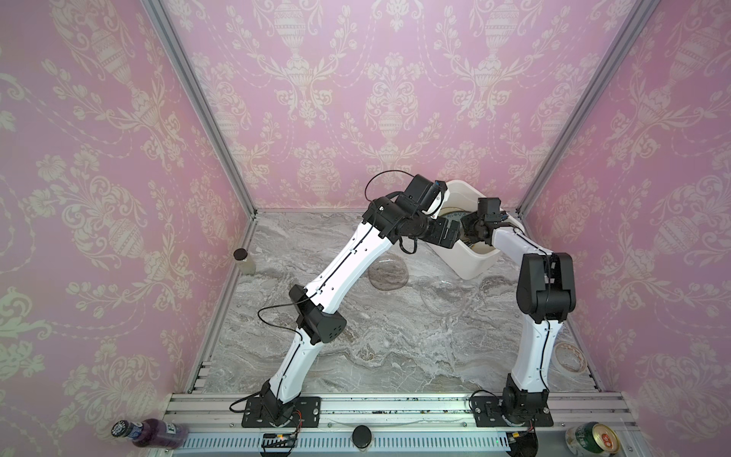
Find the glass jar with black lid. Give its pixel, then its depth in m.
(247, 266), 0.980 m
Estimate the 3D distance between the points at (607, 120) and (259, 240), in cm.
123.0
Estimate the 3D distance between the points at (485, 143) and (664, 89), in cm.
45.4
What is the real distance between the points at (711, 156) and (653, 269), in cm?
27.4
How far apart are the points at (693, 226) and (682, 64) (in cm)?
36.5
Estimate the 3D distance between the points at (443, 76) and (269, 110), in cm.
56.4
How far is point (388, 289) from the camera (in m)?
0.998
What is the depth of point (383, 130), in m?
0.984
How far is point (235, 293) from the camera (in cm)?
100.2
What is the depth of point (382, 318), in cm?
92.6
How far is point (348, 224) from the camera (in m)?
1.191
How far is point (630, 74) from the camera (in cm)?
75.2
